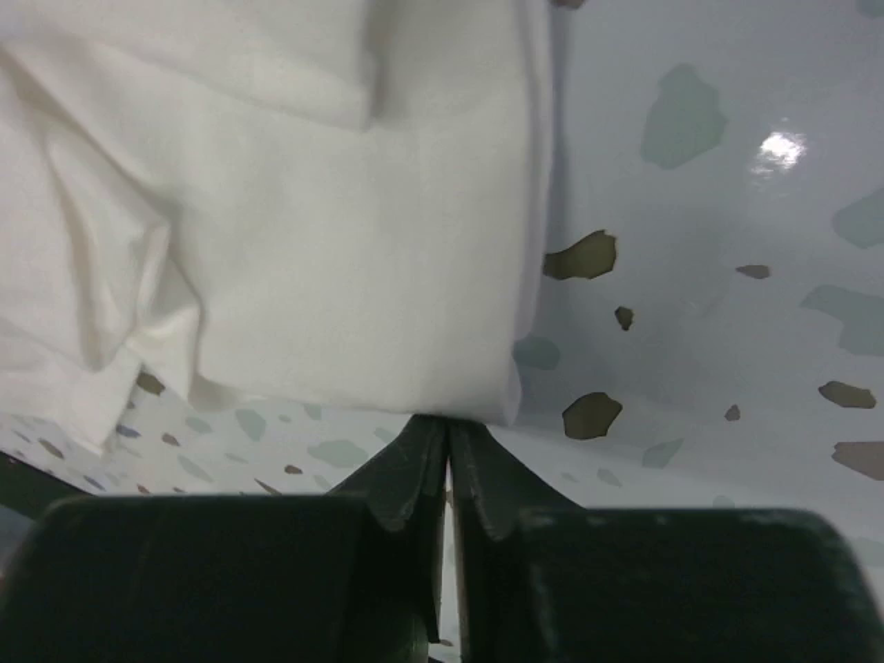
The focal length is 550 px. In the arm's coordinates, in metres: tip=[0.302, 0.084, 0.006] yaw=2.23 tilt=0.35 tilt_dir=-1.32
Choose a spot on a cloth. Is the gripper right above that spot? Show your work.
Cloth: at (265, 196)
Going straight down, the gripper lands at: (449, 402)
Error right in the picture ≈ -0.043 m
Error up in the picture ≈ 0.056 m
Picture right, in the arm's axes = (cos(yaw), sin(yaw)) = (cos(2.23), sin(2.23)) = (-0.612, 0.790)
Picture up, in the arm's axes = (-sin(yaw), cos(yaw)) = (-0.790, -0.612)
Move = error right × picture right + error up × picture up = -0.043 × (-0.612, 0.790) + 0.056 × (-0.790, -0.612) = (-0.018, -0.068) m
Target = tip + move = (0.302, 0.084) + (-0.018, -0.068) = (0.284, 0.016) m
Distance to move = √((-0.018)² + (-0.068)²) = 0.070 m
Lined up (within 0.02 m)? 0.070 ≥ 0.02, so no
